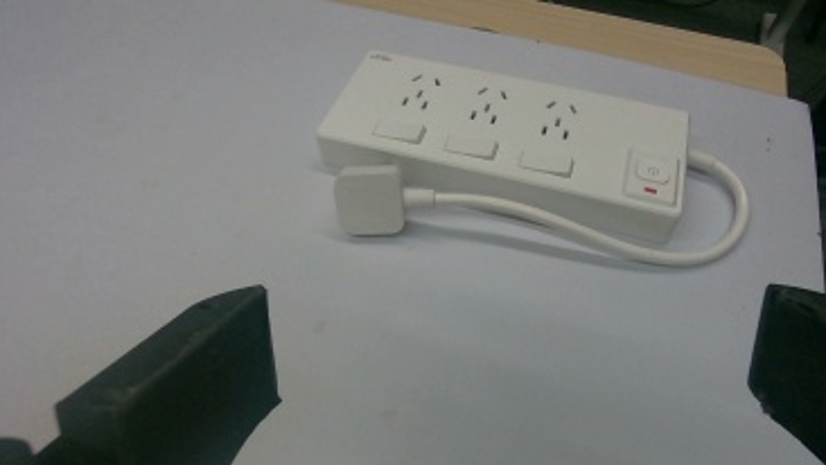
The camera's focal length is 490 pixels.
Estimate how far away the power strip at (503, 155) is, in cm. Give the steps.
Actual size ≈ 24.9 cm
Endpoints: (318, 138), (734, 177)
Size in pixels = √((734 − 318)² + (177 − 138)²) = 418 px
Distance = focal length × actual size ÷ size in pixels = 490 × 24.9 ÷ 418 = 29.2 cm
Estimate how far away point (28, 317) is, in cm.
25.0
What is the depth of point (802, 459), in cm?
21.5
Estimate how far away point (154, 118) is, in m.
0.33
